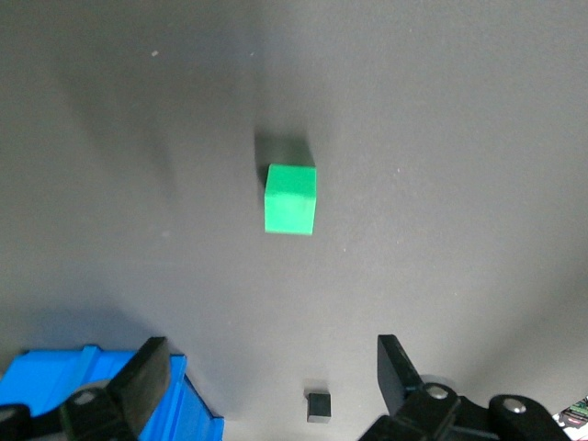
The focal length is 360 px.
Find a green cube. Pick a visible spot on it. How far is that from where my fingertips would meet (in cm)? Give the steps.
Where the fingertips would meet: pixel (274, 359), depth ≈ 16.4 cm
Green cube: pixel (290, 187), depth ≈ 24.4 cm
Forward = object depth - fingertip depth = 24.4 - 16.4 = 8.0 cm
Right of the fingertips ≈ 0.6 cm
Down from the fingertips ≈ -8.7 cm
Total distance = √(forward² + right² + down²) = √(8.0² + 0.6² + (-8.7)²) = 11.8 cm
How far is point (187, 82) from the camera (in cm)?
22.0
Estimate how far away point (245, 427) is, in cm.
72.8
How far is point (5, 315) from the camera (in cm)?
43.5
